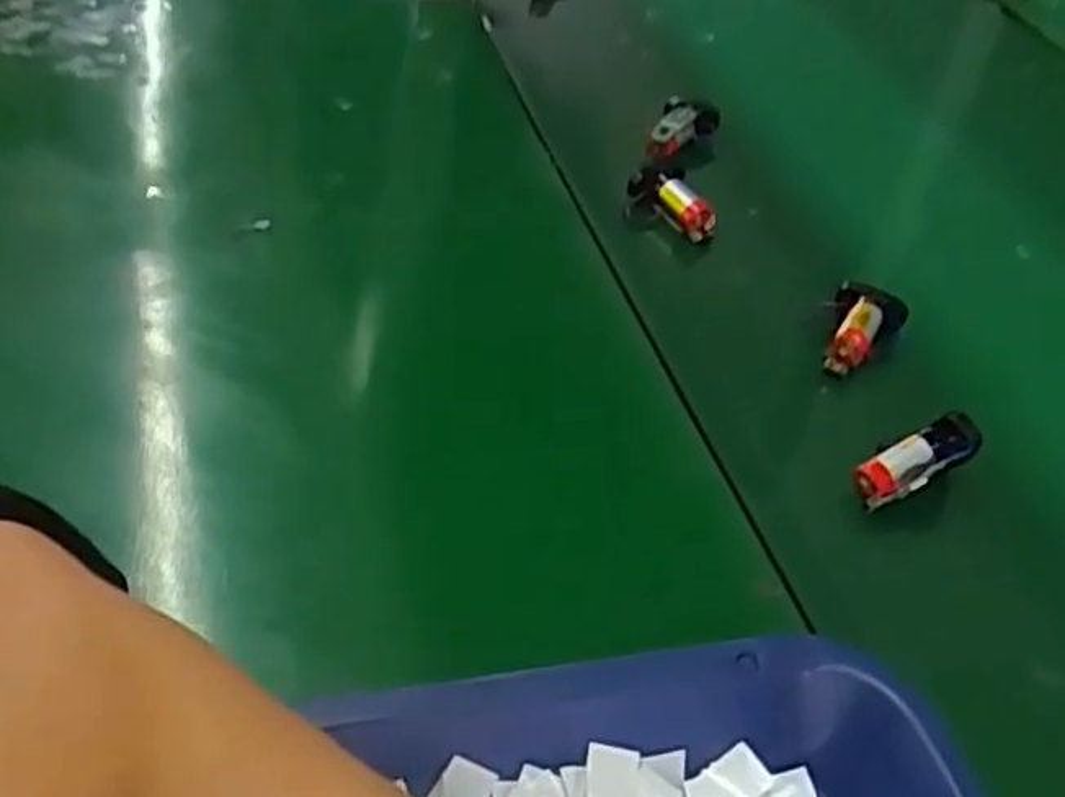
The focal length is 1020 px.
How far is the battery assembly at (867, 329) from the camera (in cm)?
46.8
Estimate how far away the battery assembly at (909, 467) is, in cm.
40.1
